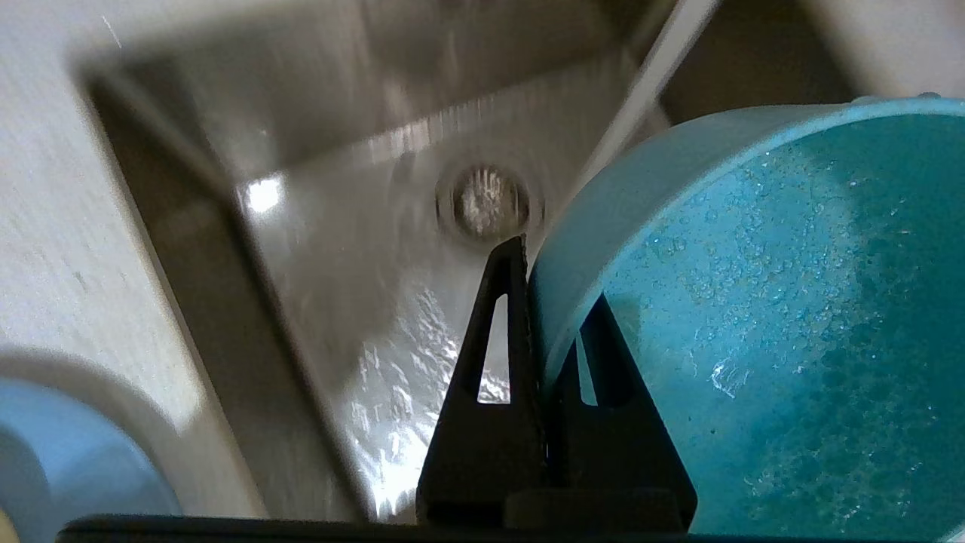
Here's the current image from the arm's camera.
1. Camera distance of the drain seen at 491,198? Answer in a sentence.
From the viewpoint of this photo, the drain seen at 491,198 is 52.9 centimetres away.
2. Wider than 20 centimetres? I mean the drain seen at 491,198.
No
3. I'd like the distance from the camera to the teal bowl seen at 762,236. Answer in a sentence.
The depth of the teal bowl seen at 762,236 is 13.7 centimetres.
